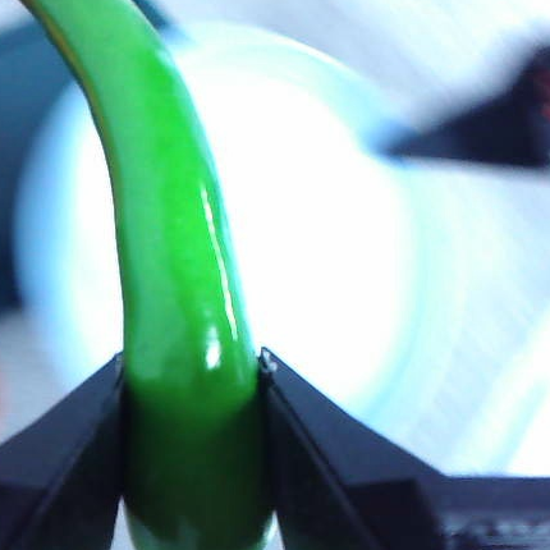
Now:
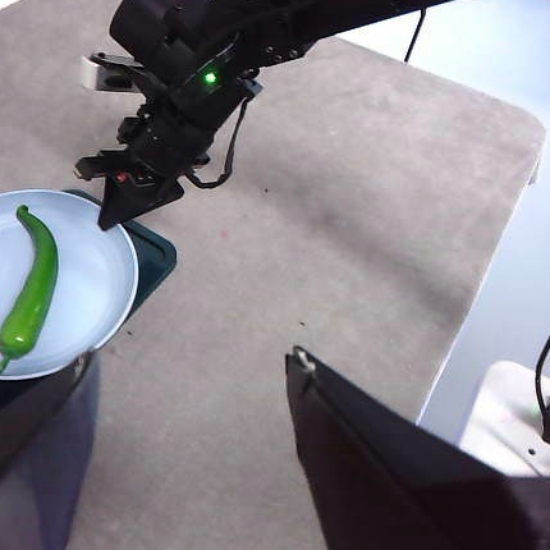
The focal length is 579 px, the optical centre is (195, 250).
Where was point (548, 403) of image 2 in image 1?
out of view
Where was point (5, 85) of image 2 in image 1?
out of view
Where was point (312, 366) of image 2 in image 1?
on the gripper
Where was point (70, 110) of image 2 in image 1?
out of view
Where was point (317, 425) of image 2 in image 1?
on the gripper
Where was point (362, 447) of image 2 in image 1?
on the gripper
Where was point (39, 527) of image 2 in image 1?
on the gripper
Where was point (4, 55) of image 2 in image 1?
out of view
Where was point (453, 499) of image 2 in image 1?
on the gripper
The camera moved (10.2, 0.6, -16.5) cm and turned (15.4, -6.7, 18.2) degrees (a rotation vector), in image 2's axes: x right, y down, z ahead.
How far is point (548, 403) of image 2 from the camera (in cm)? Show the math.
In image 1: out of view, so can't triangulate
Depth by eye ≈ 51.3 cm
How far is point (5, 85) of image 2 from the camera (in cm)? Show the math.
In image 1: out of view, so can't triangulate
Depth by eye ≈ 78.2 cm
